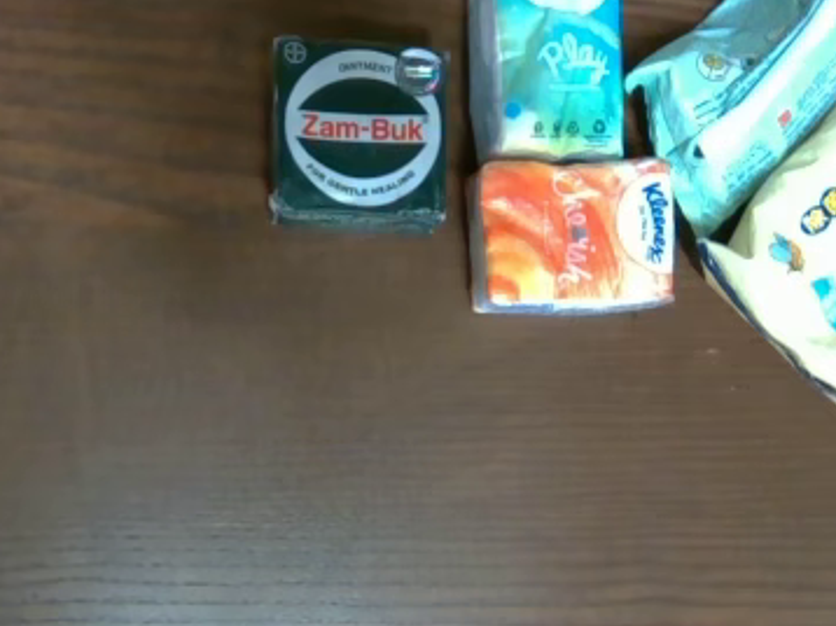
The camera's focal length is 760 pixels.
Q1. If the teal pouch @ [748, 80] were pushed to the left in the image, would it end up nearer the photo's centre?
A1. Yes.

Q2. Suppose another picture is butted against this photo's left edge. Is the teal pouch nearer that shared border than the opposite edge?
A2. No.

